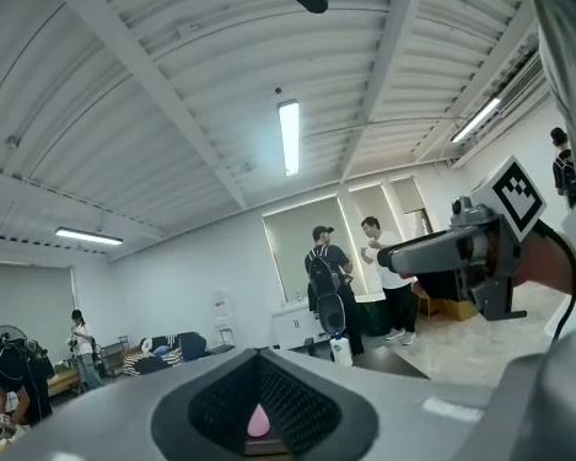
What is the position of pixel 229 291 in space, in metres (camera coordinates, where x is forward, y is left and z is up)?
(3.113, 1.060, -1.117)

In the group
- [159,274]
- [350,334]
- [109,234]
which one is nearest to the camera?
[350,334]

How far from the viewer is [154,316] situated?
294.4 centimetres

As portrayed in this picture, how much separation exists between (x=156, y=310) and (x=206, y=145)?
3376 mm

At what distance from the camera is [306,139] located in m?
2.348

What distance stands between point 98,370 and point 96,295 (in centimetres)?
161.3

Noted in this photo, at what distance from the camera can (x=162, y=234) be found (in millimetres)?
3189

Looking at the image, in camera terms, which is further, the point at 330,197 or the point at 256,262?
the point at 330,197

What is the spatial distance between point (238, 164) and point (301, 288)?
227.7cm

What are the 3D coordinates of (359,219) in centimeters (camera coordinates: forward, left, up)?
(344.7, -133.0, 22.1)

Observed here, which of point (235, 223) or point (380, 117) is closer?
point (380, 117)

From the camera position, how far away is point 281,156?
2552 millimetres

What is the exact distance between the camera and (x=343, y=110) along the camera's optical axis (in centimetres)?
199.7

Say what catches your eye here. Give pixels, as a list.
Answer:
- pink spray bottle [258,422]

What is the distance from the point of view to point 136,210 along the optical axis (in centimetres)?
236.4

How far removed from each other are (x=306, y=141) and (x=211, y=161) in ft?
4.127

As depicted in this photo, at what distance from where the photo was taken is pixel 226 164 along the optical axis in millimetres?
2286

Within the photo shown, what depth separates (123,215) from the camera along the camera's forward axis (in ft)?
7.477
